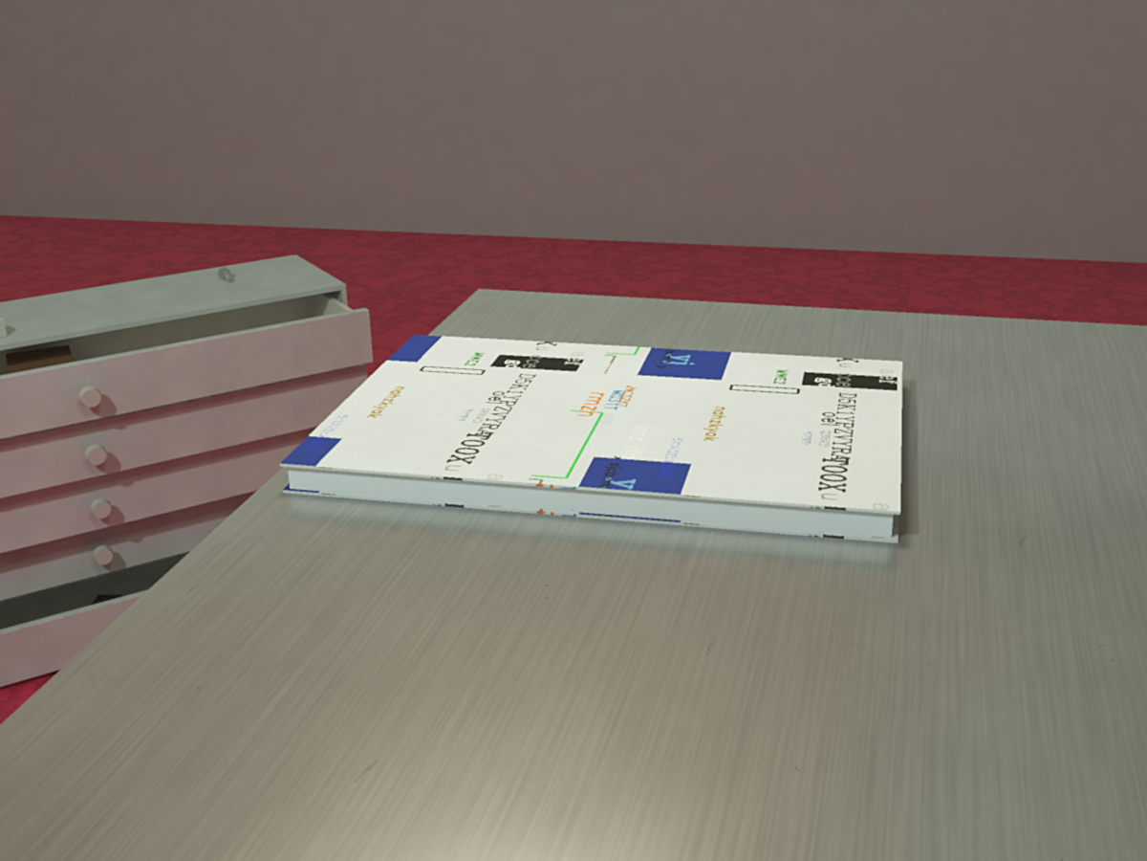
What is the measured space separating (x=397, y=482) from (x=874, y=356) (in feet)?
0.750

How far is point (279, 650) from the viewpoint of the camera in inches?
14.50

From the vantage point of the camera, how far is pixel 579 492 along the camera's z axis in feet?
1.437

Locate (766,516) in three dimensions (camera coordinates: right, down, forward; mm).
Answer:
(60, 27, 427)

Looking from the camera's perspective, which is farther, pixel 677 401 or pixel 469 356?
pixel 469 356

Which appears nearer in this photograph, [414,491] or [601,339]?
[414,491]

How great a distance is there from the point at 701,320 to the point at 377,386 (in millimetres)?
173

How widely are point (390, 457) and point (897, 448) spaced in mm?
170

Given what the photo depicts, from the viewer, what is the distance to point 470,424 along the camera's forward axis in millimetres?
486

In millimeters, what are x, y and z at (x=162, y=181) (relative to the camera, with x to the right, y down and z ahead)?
(-1295, -785, 4315)

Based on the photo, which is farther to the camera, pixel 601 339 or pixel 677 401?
pixel 601 339

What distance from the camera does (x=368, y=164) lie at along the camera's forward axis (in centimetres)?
413.1

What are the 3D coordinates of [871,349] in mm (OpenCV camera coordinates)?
(127, -35, 585)

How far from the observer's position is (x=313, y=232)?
4.198 m

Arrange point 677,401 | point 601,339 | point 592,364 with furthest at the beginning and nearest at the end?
point 601,339, point 592,364, point 677,401

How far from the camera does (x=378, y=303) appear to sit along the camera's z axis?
350.0 centimetres

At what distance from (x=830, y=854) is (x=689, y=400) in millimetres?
238

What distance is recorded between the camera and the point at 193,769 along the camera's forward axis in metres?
0.320

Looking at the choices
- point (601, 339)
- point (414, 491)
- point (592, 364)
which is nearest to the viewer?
point (414, 491)

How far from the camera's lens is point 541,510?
1.452 ft

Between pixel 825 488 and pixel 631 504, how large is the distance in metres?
0.061

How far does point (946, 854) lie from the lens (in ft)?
0.943

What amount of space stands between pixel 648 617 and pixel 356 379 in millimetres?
1659
